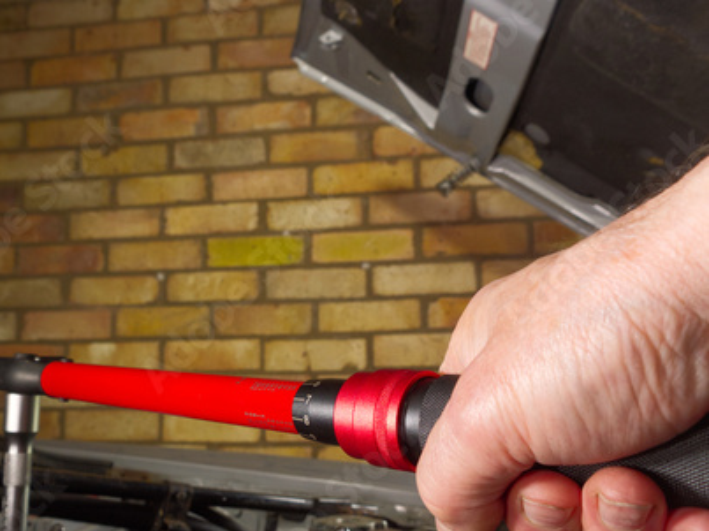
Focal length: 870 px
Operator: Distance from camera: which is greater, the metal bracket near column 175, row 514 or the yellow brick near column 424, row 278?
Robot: The more distant is the yellow brick.
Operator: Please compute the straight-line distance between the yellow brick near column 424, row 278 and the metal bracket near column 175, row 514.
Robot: Somewhere around 0.95 m.
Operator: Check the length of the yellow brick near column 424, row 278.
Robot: I'd guess 0.20 m.
